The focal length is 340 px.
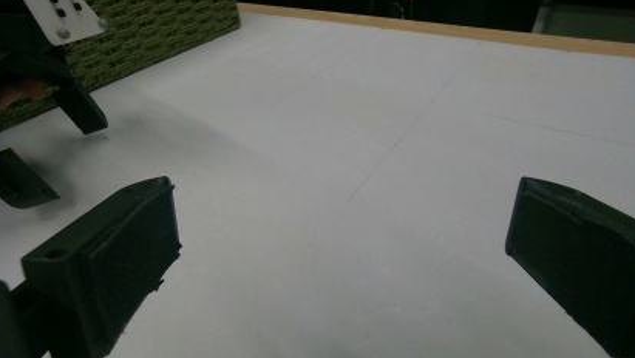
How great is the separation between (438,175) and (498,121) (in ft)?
0.268

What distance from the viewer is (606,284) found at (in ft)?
0.221

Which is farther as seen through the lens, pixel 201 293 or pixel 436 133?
pixel 436 133

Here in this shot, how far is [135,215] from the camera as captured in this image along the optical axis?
0.230 ft

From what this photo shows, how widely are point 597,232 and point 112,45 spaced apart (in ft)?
1.416

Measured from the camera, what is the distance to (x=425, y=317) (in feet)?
0.491

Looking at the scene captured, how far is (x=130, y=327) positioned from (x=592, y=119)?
1.064ft

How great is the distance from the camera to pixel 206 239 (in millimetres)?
193

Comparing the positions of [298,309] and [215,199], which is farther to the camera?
[215,199]

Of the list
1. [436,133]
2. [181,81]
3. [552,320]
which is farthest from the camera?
[181,81]

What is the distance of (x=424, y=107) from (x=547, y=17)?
55.50 inches

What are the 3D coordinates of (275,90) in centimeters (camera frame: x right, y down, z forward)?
(-4.0, -8.5, 32.1)

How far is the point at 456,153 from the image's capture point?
231 mm

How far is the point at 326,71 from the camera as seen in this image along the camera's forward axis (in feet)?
1.123

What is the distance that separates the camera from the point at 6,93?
231mm

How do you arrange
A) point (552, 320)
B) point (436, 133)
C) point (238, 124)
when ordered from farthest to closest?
point (238, 124)
point (436, 133)
point (552, 320)

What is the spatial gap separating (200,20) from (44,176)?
27.4 cm

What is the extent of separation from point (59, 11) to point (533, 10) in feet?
5.236

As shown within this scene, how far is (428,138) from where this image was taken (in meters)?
0.246

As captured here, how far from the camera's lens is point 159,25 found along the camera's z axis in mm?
390

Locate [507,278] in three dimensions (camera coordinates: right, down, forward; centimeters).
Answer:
(9.0, 4.7, 16.0)

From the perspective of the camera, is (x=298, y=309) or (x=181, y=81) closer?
(x=298, y=309)

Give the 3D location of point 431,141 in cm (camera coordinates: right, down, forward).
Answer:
(8.2, -2.7, 24.3)
